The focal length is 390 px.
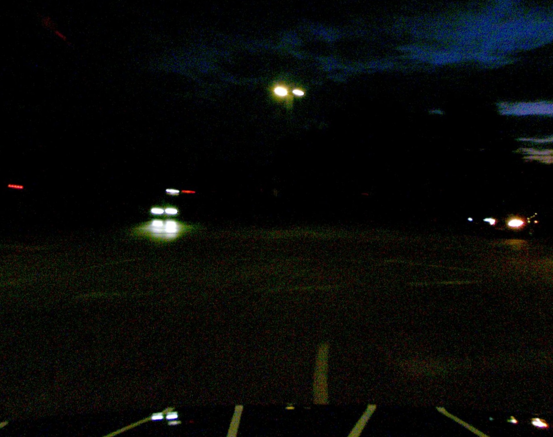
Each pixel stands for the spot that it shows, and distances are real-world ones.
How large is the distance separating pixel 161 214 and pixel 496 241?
2830 centimetres

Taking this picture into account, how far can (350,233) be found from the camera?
21952 mm

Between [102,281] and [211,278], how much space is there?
2385mm

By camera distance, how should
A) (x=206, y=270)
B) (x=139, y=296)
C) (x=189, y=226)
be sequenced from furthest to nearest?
(x=189, y=226)
(x=206, y=270)
(x=139, y=296)

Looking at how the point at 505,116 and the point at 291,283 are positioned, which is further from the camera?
the point at 505,116

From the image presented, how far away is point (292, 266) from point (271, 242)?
20.2 ft

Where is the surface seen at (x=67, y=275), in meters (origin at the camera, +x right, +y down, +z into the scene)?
(-5.01, 1.33, 8.91)

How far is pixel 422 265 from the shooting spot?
36.2ft

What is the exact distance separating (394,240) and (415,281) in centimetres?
936

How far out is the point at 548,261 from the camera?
1214 centimetres

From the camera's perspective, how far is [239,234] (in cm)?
2121

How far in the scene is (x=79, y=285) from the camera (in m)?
7.80

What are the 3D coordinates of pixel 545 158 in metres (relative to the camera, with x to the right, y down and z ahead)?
(31.36, -7.15, 49.85)

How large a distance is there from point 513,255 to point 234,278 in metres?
9.61

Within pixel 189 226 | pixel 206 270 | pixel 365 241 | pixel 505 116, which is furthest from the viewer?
pixel 505 116

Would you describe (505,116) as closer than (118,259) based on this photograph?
No

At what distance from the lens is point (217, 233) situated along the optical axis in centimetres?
2145

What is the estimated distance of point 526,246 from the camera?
51.5 ft

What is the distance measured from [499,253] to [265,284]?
9337 millimetres

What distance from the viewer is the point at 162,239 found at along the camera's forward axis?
17887 millimetres

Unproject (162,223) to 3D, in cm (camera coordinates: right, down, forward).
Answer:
(-907, 38, 2976)

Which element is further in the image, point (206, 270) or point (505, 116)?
point (505, 116)

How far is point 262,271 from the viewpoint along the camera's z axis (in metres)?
10.1
